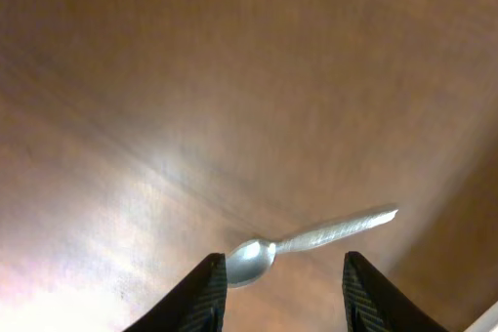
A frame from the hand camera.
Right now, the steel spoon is 16 cm from the gripper tips.
